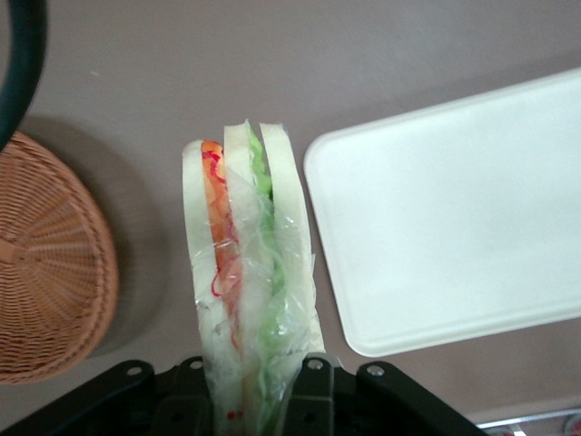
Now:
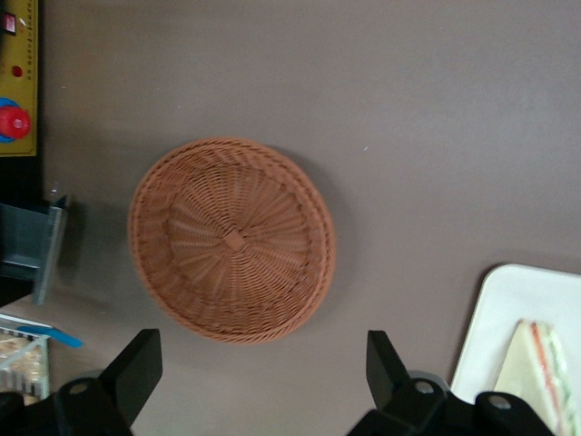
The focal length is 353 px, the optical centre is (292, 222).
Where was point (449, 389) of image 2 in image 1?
[344, 322]
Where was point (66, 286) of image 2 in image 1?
out of view
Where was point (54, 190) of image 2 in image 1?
out of view
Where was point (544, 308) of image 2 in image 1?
[393, 176]
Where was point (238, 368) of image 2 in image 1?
hidden
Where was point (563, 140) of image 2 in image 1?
out of view
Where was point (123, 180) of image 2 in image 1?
out of view
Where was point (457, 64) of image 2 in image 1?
out of view
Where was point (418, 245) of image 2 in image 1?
hidden
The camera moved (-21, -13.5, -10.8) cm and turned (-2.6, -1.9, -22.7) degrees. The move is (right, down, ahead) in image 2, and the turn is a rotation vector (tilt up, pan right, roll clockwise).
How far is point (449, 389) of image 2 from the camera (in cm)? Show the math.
In image 1: (344, 322)
Lens distortion: small
Without the rotation = (344, 322) rotated by (2.6, 1.9, 22.7) degrees = (316, 320)
Shift in x = 316 - 449 = -133 px
Pixels from centre = 316 - 292 = 24 px
Depth = (focal length * move right - pixels from centre * move ahead) / shift = (353 * (-21) - 24 * (-10.8)) / (-133) = (-7413 - (-259.2)) / (-133) = -7153.8 / (-133) = 53.8 cm
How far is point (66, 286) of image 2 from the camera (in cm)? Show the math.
In image 1: out of view, so can't triangulate
Depth ~ 60.7 cm
